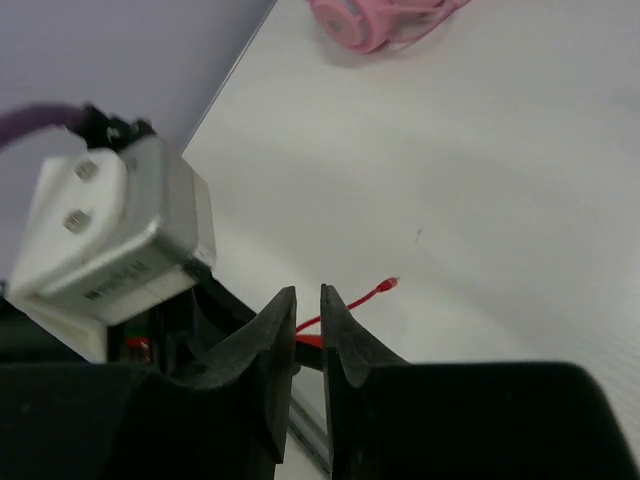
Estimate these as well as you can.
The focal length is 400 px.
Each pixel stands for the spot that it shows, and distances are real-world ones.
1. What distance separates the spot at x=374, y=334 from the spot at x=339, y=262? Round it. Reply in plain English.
I'd say 0.08 m.
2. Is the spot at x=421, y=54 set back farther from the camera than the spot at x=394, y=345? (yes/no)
yes
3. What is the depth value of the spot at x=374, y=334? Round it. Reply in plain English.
Looks like 0.35 m.
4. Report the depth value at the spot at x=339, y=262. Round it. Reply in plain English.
I'd say 0.40 m.
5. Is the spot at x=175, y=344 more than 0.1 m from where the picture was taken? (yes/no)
yes
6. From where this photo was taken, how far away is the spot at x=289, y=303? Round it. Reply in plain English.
Looks like 0.13 m.
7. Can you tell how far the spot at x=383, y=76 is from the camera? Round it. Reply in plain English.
About 0.44 m.
